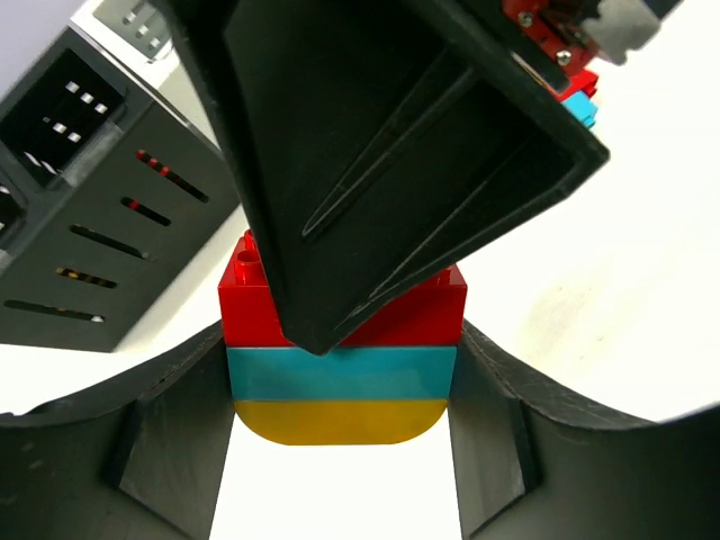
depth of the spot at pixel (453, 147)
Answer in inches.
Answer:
The camera is separated from the spot at pixel (453, 147) by 2.9 inches.
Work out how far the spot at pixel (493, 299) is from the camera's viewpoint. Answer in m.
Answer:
Along the camera's viewing axis, the spot at pixel (493, 299) is 0.307 metres out.
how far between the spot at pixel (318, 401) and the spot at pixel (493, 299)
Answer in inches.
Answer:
The spot at pixel (318, 401) and the spot at pixel (493, 299) are 8.3 inches apart.
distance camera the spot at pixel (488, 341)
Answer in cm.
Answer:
The depth of the spot at pixel (488, 341) is 11.7 centimetres.
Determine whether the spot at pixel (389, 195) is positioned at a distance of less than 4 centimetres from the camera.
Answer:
nope
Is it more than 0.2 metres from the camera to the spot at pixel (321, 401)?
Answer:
nope
